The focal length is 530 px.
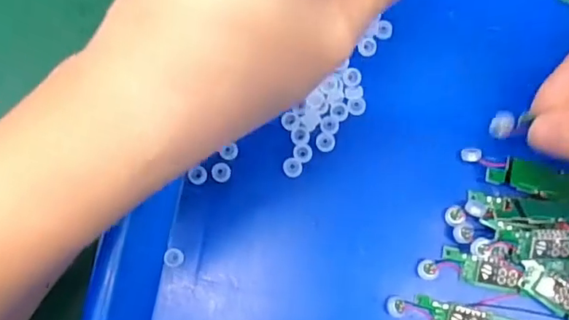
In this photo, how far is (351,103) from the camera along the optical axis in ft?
0.744

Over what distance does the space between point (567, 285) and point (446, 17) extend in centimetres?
12.4

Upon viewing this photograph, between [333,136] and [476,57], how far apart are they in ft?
0.239

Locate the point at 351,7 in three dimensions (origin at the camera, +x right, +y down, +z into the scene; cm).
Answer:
(2.1, -4.9, 17.1)

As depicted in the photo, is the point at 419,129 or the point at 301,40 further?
the point at 419,129

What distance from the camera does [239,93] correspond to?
14.8 cm

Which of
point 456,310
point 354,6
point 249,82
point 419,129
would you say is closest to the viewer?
point 249,82

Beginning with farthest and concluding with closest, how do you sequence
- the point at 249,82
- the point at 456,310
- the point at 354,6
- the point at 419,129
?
the point at 419,129 → the point at 456,310 → the point at 354,6 → the point at 249,82

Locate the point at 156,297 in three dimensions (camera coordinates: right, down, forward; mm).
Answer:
(-52, 56, 216)

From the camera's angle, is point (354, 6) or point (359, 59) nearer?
point (354, 6)

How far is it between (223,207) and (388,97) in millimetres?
85

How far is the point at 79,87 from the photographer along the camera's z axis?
5.92 inches

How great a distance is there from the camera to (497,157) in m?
0.217

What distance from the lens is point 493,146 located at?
0.217 meters

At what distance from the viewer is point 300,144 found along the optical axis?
225 mm

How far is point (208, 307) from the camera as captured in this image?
8.68 inches

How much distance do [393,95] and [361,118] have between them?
0.018 m

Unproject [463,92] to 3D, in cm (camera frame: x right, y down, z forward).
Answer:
(7.7, -2.9, 22.6)

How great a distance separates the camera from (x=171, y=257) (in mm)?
220

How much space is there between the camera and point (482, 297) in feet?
0.679

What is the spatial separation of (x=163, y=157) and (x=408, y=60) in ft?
0.436

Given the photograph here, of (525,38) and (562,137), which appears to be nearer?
(562,137)
